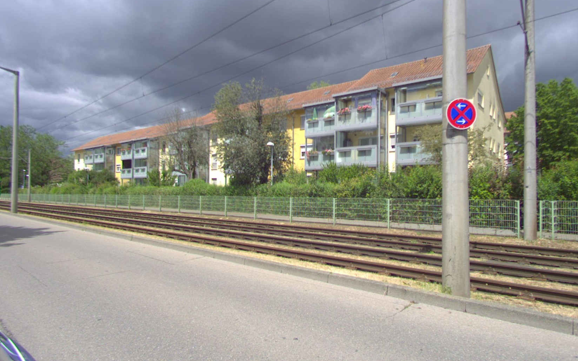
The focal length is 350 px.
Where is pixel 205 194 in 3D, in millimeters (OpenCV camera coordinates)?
(-5899, 947, 24898)

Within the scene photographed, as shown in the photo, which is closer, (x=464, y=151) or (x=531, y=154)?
(x=464, y=151)

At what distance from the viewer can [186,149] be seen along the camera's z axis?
3052cm

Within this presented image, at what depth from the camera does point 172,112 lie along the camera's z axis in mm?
30247

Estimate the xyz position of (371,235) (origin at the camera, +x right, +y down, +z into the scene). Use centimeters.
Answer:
(281, 184, 1188)

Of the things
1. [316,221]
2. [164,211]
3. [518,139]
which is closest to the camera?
[316,221]

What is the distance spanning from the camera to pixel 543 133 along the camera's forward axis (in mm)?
37599

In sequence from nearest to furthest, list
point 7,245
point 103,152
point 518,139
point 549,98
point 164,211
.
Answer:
point 7,245 < point 164,211 < point 549,98 < point 518,139 < point 103,152

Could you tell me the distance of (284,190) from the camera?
779 inches

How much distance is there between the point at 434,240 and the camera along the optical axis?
10403 millimetres

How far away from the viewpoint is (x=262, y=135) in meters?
20.8

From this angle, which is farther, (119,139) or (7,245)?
(119,139)

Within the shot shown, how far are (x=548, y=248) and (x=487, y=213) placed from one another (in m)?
4.24

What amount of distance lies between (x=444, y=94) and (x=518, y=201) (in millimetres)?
7220

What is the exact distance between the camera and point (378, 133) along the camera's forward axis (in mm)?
23603

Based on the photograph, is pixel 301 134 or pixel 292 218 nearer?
pixel 292 218

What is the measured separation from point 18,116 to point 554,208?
3054cm

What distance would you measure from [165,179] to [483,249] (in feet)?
102

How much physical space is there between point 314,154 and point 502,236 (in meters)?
18.3

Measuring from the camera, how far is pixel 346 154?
2500cm

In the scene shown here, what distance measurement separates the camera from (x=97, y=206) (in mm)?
32867

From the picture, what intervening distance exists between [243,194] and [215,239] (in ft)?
34.3

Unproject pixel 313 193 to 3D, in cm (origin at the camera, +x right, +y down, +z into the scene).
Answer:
(128, 65, 1812)
